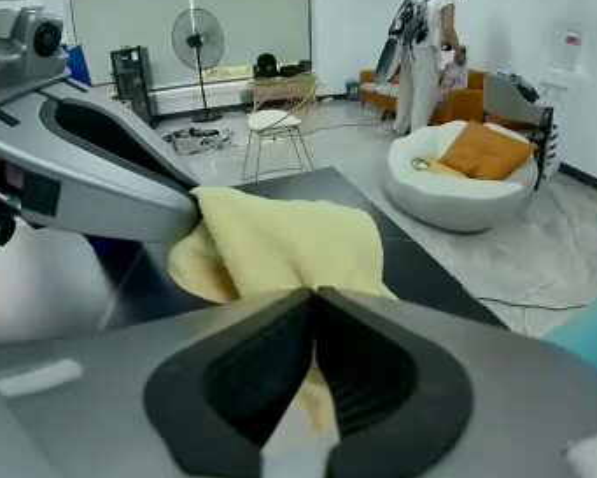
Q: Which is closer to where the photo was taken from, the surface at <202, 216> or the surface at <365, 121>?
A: the surface at <202, 216>
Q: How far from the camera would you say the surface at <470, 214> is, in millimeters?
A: 1226 mm
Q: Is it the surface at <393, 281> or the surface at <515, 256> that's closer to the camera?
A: the surface at <393, 281>
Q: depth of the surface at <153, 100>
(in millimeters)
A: 3127 mm
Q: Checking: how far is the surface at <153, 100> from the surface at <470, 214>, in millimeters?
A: 3929 mm
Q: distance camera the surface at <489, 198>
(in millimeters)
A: 1131 mm
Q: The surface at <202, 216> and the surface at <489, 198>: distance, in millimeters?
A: 1410 mm
